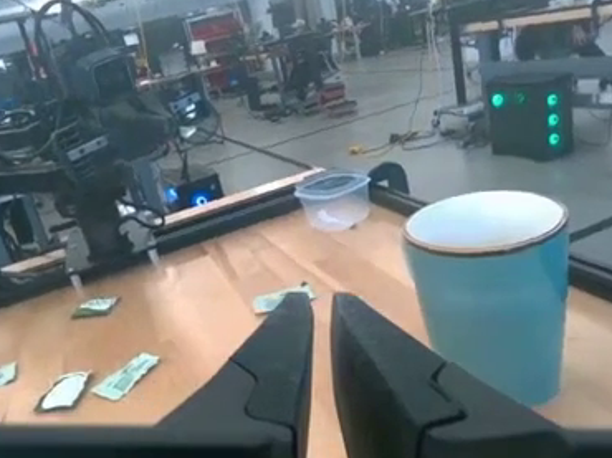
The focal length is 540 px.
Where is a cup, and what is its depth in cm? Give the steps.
Pixel: (488, 235)
Edges: (419, 297), (566, 297)
Span in the image = 566 - 419 = 147 px
Real span ~ 8.2 cm
Depth = focal length * real span / span in the image = 540 * 8.2 / 147 = 30.1 cm
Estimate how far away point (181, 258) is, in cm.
73.6
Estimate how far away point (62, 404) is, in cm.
46.4
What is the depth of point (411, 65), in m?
4.712
